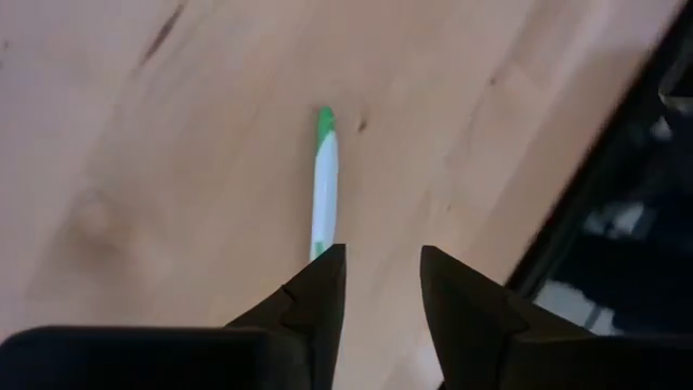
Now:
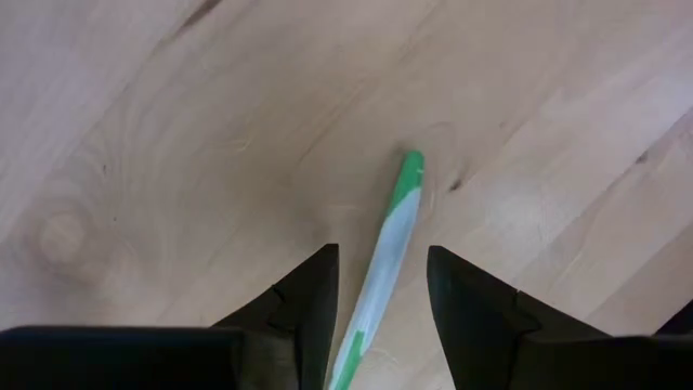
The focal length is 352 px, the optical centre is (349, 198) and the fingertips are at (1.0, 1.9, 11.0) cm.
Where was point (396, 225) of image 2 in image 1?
[325, 159]
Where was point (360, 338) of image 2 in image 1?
[320, 245]
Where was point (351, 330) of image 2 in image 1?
[313, 242]
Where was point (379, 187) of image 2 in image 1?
[306, 137]
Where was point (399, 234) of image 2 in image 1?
[328, 165]
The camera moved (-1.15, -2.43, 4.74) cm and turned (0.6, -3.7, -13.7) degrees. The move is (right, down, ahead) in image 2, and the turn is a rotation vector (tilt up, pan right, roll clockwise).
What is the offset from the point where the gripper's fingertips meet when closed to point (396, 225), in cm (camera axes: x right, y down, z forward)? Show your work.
In image 1: (325, 159)
Lens distortion: small
Without the rotation = (325, 159) rotated by (-0.6, 3.7, 13.7) degrees = (357, 161)
Shift in y = 161 - 225 = -64 px
Pixels from centre = 161 - 198 = -37 px
Depth = (focal length × move down - pixels from centre × move ahead) / shift = (352 × (-2.43) - (-37) × 4.74) / (-64) = (-855.36 - (-175.38)) / (-64) = -679.98 / (-64) = 10.6 cm
Right of the camera = (x - centre x) × depth / focal length = (396 - 349) × 10.6 / 352 = 1.4 cm
Down from the camera = (y - centre y) × depth / focal length = (225 - 198) × 10.6 / 352 = 0.8 cm
From the fingertips = (right, down, depth) - fingertips = (1.4, 0.8, 10.6) - (1.0, 1.9, 11.0) = (0.4, -1.1, -0.4) cm
Would closing now pinch that exact spot? maybe
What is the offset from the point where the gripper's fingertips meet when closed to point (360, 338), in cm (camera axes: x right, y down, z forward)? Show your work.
In image 1: (320, 245)
Lens distortion: small
Without the rotation = (320, 245) rotated by (-0.6, 3.7, 13.7) degrees = (332, 243)
Shift in y = 243 - 338 = -95 px
Pixels from centre = 243 - 198 = 45 px
Depth = (focal length × move down - pixels from centre × move ahead) / shift = (352 × (-2.43) - 45 × 4.74) / (-95) = (-855.36 - 213.3) / (-95) = -1068.66 / (-95) = 11.2 cm
Right of the camera = (x - centre x) × depth / focal length = (360 - 349) × 11.2 / 352 = 0.3 cm
Down from the camera = (y - centre y) × depth / focal length = (338 - 198) × 11.2 / 352 = 4.5 cm
From the fingertips = (right, down, depth) - fingertips = (0.3, 4.5, 11.2) - (1.0, 1.9, 11.0) = (-0.7, 2.6, 0.2) cm
Would closing now pinch that exact spot? no
